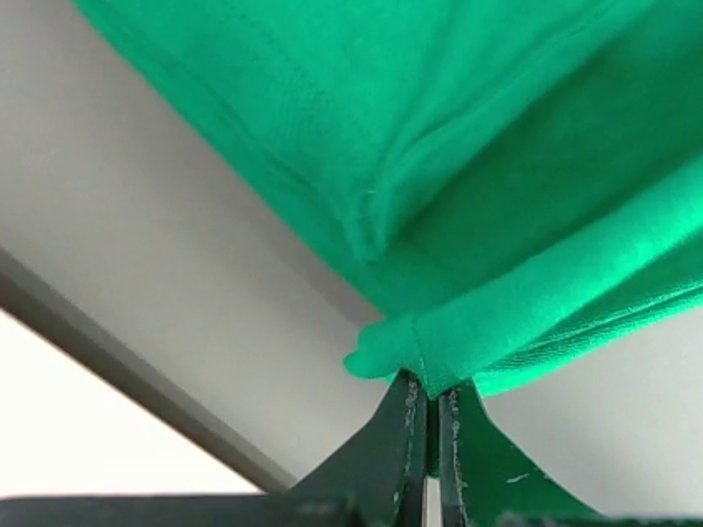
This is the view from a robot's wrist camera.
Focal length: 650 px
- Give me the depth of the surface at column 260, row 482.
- 26.7 cm
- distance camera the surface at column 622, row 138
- 16.1 cm
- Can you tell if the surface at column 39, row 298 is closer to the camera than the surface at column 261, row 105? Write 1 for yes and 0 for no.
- 0
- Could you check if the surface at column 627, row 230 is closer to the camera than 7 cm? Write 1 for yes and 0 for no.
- 0
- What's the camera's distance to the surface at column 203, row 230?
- 21.1 cm
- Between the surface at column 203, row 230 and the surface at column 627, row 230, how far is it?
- 12.8 cm
